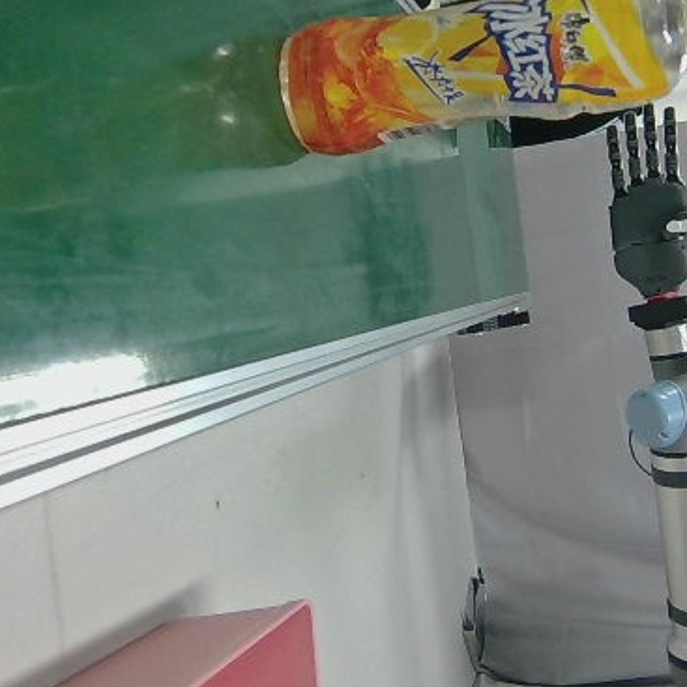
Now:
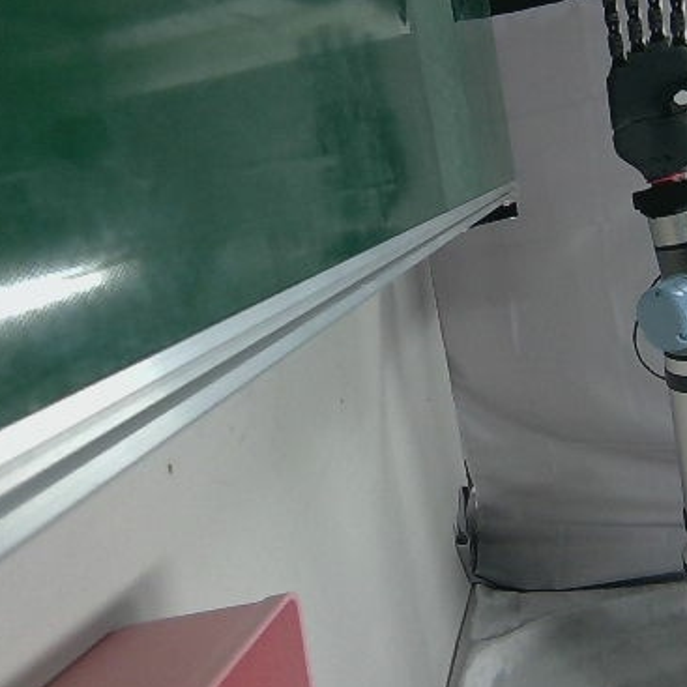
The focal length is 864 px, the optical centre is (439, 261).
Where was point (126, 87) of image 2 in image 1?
[242, 216]
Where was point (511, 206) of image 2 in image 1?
[523, 314]
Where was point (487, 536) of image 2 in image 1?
[494, 628]
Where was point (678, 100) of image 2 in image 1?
[670, 228]
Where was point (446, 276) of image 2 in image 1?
[466, 376]
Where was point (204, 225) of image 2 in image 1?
[276, 295]
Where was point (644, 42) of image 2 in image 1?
[642, 177]
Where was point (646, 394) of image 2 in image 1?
[648, 497]
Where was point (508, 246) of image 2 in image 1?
[523, 351]
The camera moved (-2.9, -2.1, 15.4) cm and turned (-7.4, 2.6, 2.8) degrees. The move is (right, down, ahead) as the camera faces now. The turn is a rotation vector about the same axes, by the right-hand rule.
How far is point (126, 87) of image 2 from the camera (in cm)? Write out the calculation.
Same point in image 1: (242, 216)
Lens distortion: small
Corrected for the turn = (242, 216) rotated by (7.4, -2.6, -2.8) degrees = (192, 113)
Parallax in x = 192 − 126 = 66 px
Pixels from centre = 192 − 439 = -247 px
Depth = (focal length × move right − pixels from centre × move ahead) ÷ parallax = (864 × (-2.9) − (-247) × 15.4) ÷ 66 = (-2505.6 − (-3803.8)) ÷ 66 = 1298.2 ÷ 66 = 19.7 cm
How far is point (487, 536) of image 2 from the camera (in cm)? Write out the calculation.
Same point in image 1: (494, 628)
Lens distortion: small
Corrected for the turn = (494, 628) rotated by (7.4, -2.6, -2.8) degrees = (468, 500)
Parallax in y = 500 − 536 = -36 px
Pixels from centre = 500 − 261 = 239 px
Depth = (focal length × move down − pixels from centre × move ahead) ÷ parallax = (864 × (-2.1) − 239 × 15.4) ÷ (-36) = (-1814.4 − 3680.6) ÷ (-36) = -5495 ÷ (-36) = 152.6 cm
